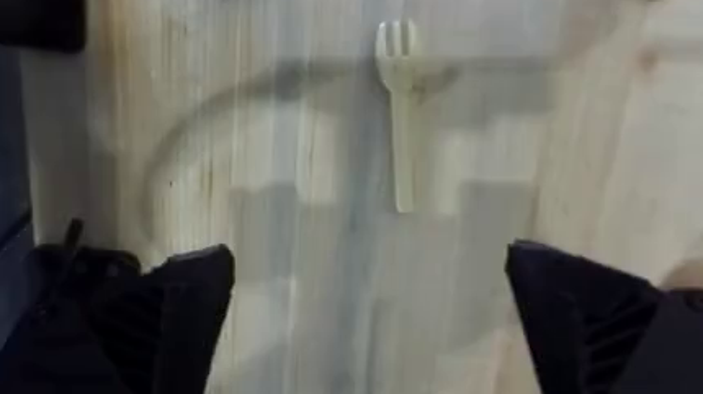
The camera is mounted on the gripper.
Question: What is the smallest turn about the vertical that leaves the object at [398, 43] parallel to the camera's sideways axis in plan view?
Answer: 89°

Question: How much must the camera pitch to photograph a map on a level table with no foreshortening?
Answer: 15°

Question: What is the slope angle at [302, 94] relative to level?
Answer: 0°

